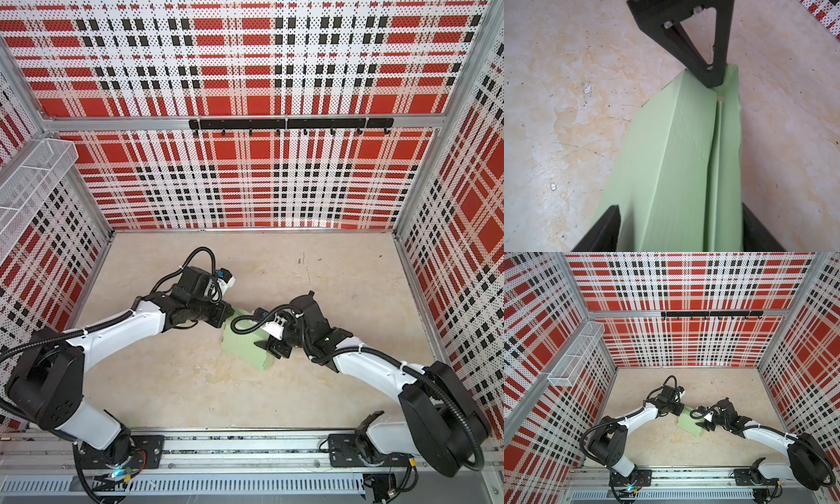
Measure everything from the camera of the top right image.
What depth does the camera see the pale mint-green cardboard paper box seen at (677, 167) at, in inches? Number only.
4.1
Straight-line distance, pixel (663, 27) to the pale mint-green cardboard paper box seen at (677, 167), in inches? Number only.
3.5
pixel (663, 27) or pixel (699, 251) nearer to camera
pixel (699, 251)
If I'm looking through this camera, how far away is pixel (674, 113), in inches? Number only.
4.8
How far is pixel (771, 93) away from pixel (674, 113), in inches? Number only.
9.6
In this picture, how far from the camera is pixel (541, 209), in inches? Number only.
7.2
Could you tell me how far apart pixel (699, 251) and pixel (553, 128) really are, in inches? Number only.
8.5
Distance from camera to pixel (771, 93) minus distance to pixel (790, 245): what is it, in inches? Number only.
3.6
